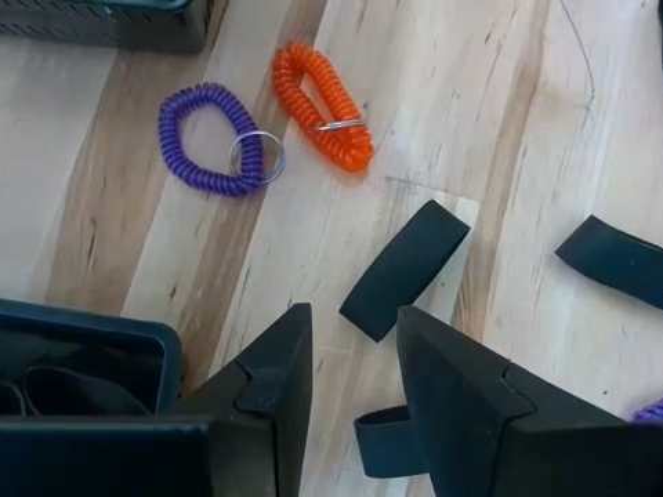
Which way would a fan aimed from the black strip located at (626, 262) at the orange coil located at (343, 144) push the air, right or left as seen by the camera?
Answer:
left
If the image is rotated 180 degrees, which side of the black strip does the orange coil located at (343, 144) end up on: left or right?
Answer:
right
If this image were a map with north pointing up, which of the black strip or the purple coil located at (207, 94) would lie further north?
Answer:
the purple coil
